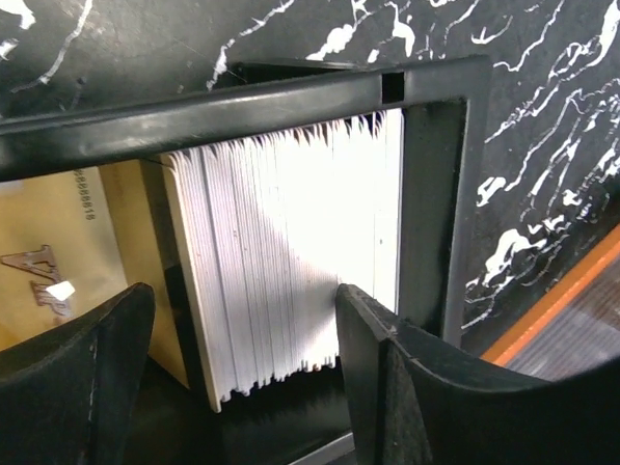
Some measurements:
- When you look at this picture and think about how far things are from the camera, which would you say is nearer, pixel (80, 408) or the gold card at pixel (23, 267)?
- Pixel (80, 408)
- When you look at this picture and think about how far things are from the camera, which would you say is nearer, pixel (317, 415) or pixel (595, 278)?
- Pixel (317, 415)
- When you look at this picture and think about how far things are from the camera, which would you say is nearer, pixel (86, 252) or pixel (559, 285)?
- Pixel (86, 252)
- When you look at this picture and think about how far things are from the camera, which would you say is nearer, pixel (472, 264) or pixel (152, 87)?
- Pixel (152, 87)
- If I drew a straight line from pixel (559, 285) to the gold card at pixel (23, 267), how long would it be, in m? Round it.
- 0.31m
